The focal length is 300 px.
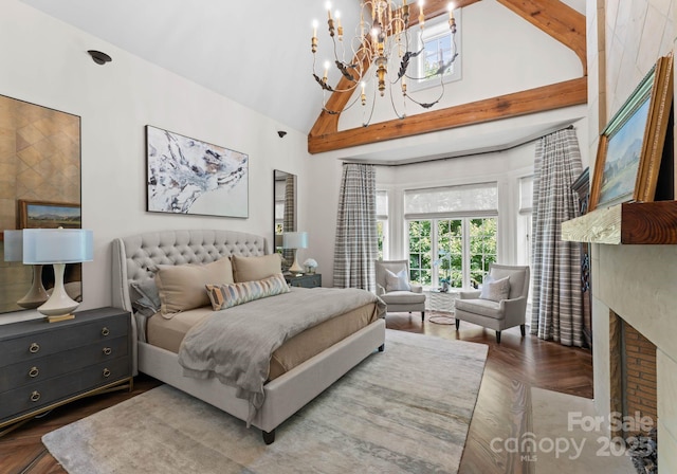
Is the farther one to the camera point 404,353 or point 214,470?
point 404,353

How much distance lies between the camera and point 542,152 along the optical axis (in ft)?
13.1

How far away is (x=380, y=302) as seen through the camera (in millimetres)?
3430

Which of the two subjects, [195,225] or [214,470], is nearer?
[214,470]

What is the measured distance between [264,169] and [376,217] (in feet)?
6.76

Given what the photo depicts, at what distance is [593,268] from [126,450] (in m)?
3.29

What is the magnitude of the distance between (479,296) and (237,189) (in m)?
3.65

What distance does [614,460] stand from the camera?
63.5 inches

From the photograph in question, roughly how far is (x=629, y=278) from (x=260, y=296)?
2.72m

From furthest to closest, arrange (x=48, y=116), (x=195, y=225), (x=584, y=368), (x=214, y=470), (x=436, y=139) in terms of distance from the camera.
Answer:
1. (x=436, y=139)
2. (x=195, y=225)
3. (x=584, y=368)
4. (x=48, y=116)
5. (x=214, y=470)

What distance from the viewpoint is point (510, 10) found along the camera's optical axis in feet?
13.0

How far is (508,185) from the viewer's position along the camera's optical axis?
4770 mm

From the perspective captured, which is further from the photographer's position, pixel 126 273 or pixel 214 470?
pixel 126 273

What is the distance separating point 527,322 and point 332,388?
3.28 m

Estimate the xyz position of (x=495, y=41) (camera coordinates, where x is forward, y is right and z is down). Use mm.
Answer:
(4082, 2111, -2623)

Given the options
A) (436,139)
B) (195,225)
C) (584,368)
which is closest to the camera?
(584,368)

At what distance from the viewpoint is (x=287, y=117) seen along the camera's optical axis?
193 inches

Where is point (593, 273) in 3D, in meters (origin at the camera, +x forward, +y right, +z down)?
(2.16, 1.82, 0.26)

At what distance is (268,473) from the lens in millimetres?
1655

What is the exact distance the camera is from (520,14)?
3.84 metres

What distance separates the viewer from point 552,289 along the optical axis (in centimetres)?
379

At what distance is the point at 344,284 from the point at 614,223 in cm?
438

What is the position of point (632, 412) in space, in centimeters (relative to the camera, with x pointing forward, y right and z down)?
(169, 164, 98)
